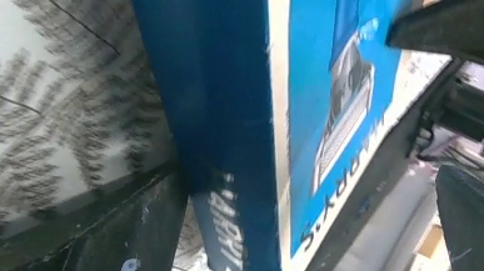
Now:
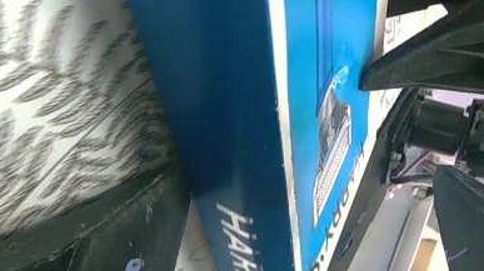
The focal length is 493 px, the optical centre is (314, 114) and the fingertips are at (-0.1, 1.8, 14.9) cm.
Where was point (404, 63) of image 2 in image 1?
[444, 20]
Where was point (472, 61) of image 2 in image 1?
out of view
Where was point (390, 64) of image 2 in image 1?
[427, 19]
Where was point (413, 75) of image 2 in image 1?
[452, 40]
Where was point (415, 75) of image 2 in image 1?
[455, 41]
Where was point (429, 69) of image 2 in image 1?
[473, 37]
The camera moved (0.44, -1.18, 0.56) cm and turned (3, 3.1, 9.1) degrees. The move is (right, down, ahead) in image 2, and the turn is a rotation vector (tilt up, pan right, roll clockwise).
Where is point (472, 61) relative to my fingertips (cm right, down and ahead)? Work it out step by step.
Match in image 1: out of view, so can't triangulate
Estimated depth ≈ 23.2 cm
Right of the camera = (x - centre x) · depth / focal length = (472 - 314) · 23.2 / 493 = 7.4 cm
Down from the camera = (y - centre y) · depth / focal length = (61 - 114) · 23.2 / 493 = -2.5 cm
Offset = (right, down, depth) - fingertips = (7.4, -2.5, 23.2) - (-0.1, 1.8, 14.9) = (7.5, -4.3, 8.3) cm
Is that point where the fingertips would close? no
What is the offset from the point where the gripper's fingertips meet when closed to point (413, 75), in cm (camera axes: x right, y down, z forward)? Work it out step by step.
Match in image 1: (452, 40)
Lens distortion: small
Without the rotation = (452, 40) rotated by (-3, -3.1, -9.1) degrees = (412, 49)
Shift in y = 49 - 75 = -26 px
Pixels from centre = 49 - 114 = -65 px
Depth = (focal length · move down - pixels from centre · move ahead) / shift = (493 · (-1.18) - (-65) · 0.56) / (-26) = (-581.74 - (-36.4)) / (-26) = -545.34 / (-26) = 21.0 cm
Right of the camera = (x - centre x) · depth / focal length = (413 - 314) · 21.0 / 493 = 4.2 cm
Down from the camera = (y - centre y) · depth / focal length = (75 - 114) · 21.0 / 493 = -1.7 cm
Offset = (right, down, depth) - fingertips = (4.2, -1.7, 21.0) - (-0.1, 1.8, 14.9) = (4.3, -3.5, 6.1) cm
Is that point where the fingertips would close? no
